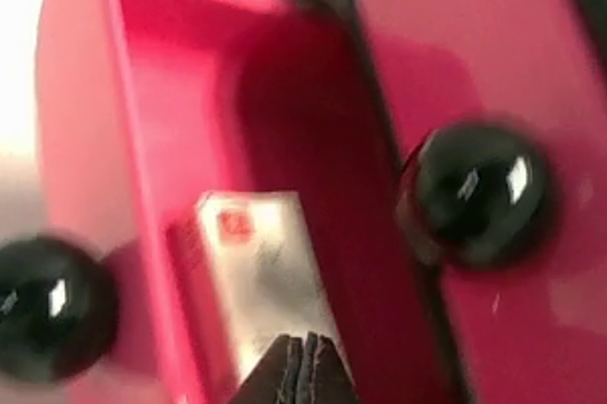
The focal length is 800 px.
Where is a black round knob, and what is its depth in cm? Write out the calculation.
Position in the image: (37, 297)
Endpoints: (39, 237), (39, 382)
Span in the image = 382 − 237 = 145 px
Real span ≈ 2.7 cm
Depth = focal length × real span / span in the image = 800 × 2.7 / 145 = 14.9 cm
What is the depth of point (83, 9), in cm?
18.0
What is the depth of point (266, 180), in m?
0.22
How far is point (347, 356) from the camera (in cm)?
20.3
